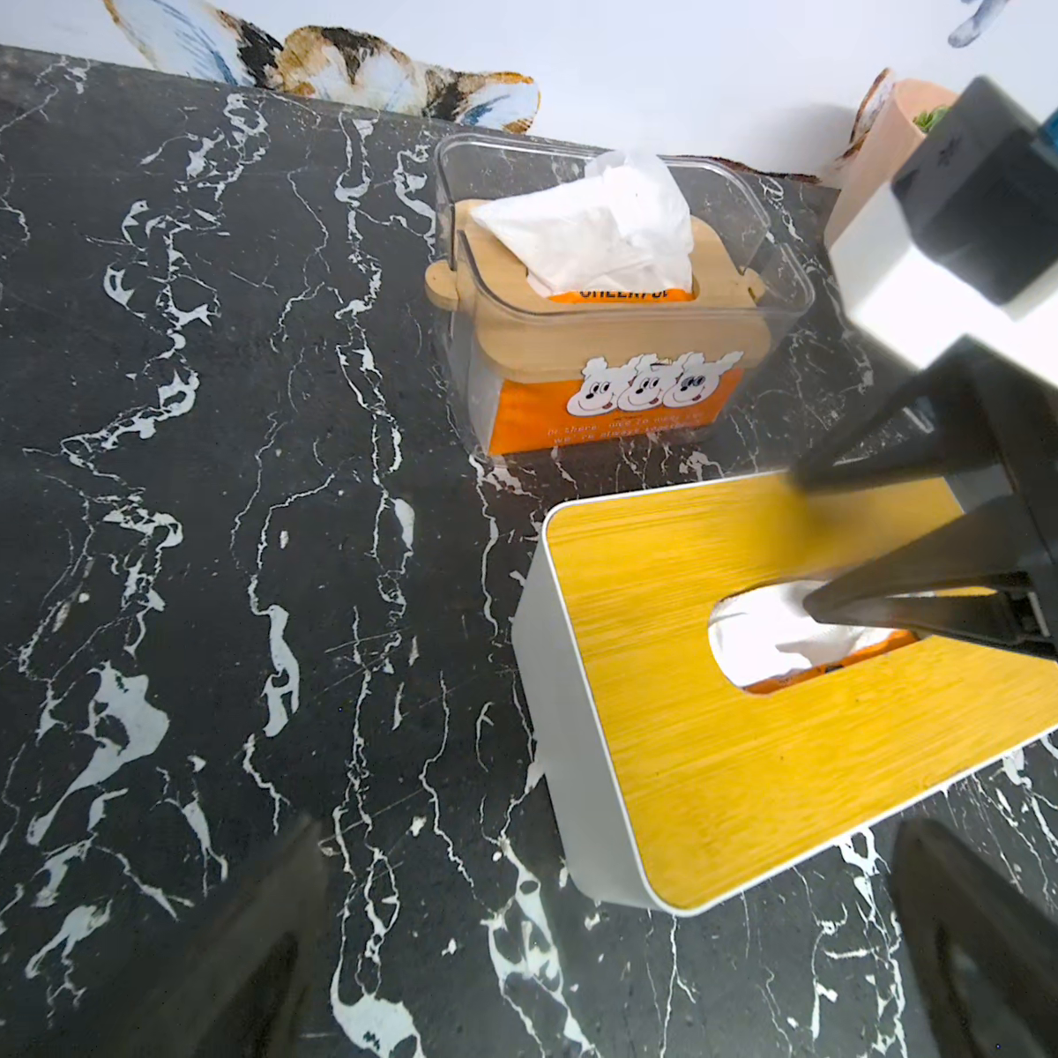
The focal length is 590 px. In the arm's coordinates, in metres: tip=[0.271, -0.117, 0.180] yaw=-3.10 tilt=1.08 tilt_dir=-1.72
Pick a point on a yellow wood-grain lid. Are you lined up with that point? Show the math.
Yellow wood-grain lid: pixel (751, 733)
Where the gripper would land if lowered vertically: (477, 895)
Offset right in the image ≈ 0.072 m
Offset up in the image ≈ 0.039 m
Image right, in the arm's axes = (cos(yaw), sin(yaw)) = (cos(-3.10), sin(-3.10)) = (-0.999, -0.042)
Image up, in the arm's axes = (-sin(yaw), cos(yaw)) = (0.042, -0.999)
Move = offset right × image right + offset up × image up = 0.072 × (-0.999, -0.042) + 0.039 × (0.042, -0.999) = (-0.070, -0.042) m
Goal = tip + move = (0.271, -0.117) + (-0.070, -0.042) = (0.201, -0.159) m
Length of the move = √((-0.070)² + (-0.042)²) = 0.082 m
Lined up (within 0.02 m)? 0.082 ≥ 0.02, so no
